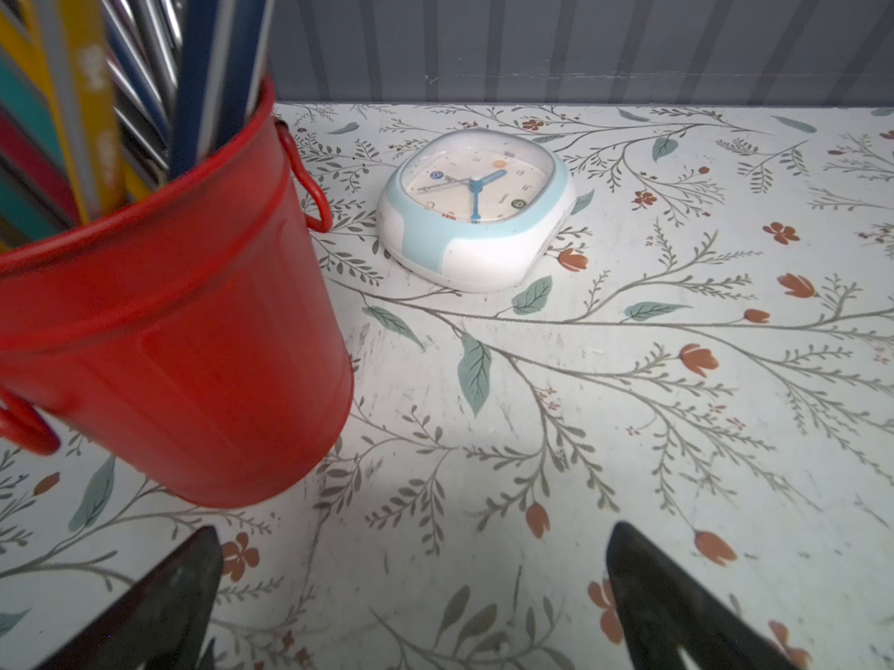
If the robot moves its gripper to the right, does the gripper move away from the red pencil cup seen at [155, 322]? Return a boolean.
true
If the small clock seen at [475, 205] stays put, which way does the red pencil cup seen at [155, 322] go to reach it, right or left?
right
Moving the red pencil cup seen at [155, 322] so it sits at the small clock seen at [475, 205]: farther from the camera, or closer to the camera?
farther
The red pencil cup seen at [155, 322] is the goal: which vertical direction on screen gets the small clock seen at [475, 205] there?
down
